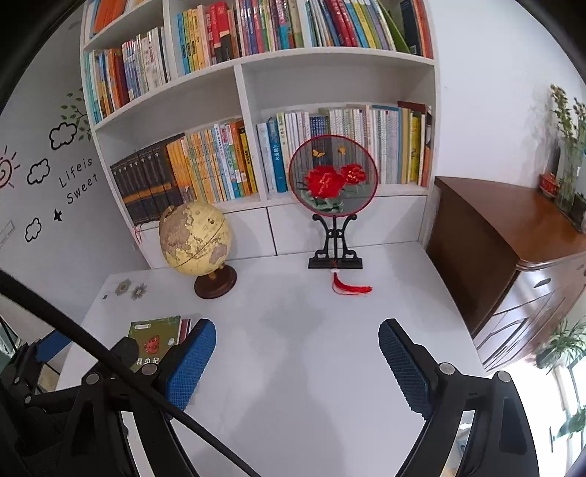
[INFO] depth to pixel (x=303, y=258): 27.5 in
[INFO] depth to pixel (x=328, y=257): 25.4 in
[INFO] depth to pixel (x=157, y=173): 21.1 in
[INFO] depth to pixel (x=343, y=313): 20.7 in
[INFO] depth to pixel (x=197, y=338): 3.7 in
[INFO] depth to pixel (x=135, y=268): 73.4 in
